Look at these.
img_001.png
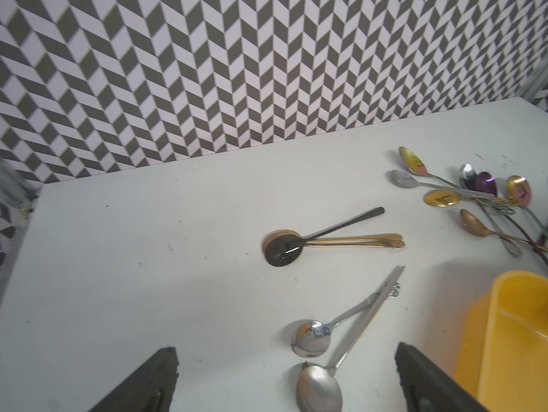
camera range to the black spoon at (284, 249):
320 mm.
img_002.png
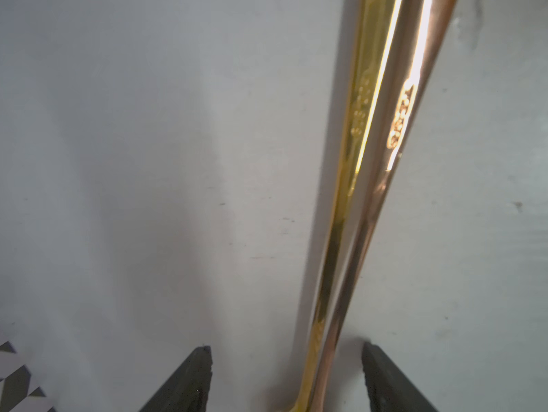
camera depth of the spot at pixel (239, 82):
75 mm.
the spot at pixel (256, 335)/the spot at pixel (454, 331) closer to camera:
The spot at pixel (454, 331).
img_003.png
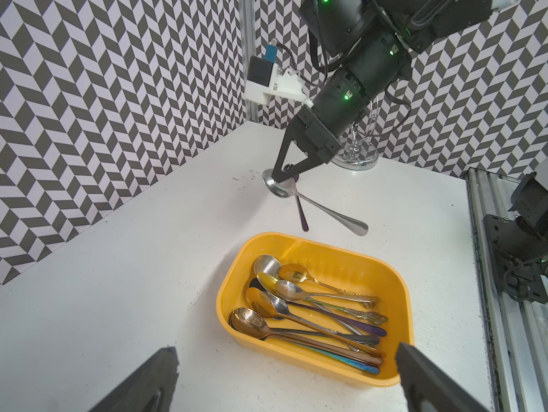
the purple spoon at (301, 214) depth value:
488 mm.
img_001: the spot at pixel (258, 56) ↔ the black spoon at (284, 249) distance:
293 mm.
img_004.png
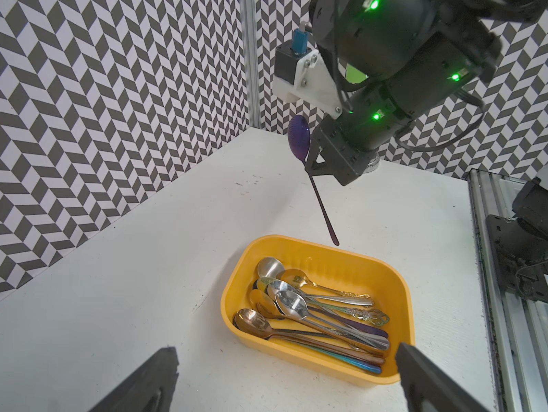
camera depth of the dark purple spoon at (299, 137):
314 mm.
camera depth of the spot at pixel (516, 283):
376 mm.
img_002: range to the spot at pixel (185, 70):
79 mm.
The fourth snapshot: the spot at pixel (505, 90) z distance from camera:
556 mm.
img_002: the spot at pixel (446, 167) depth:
68 mm.
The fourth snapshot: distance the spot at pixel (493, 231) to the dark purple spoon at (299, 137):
443 mm.
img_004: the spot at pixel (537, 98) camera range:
539 mm.
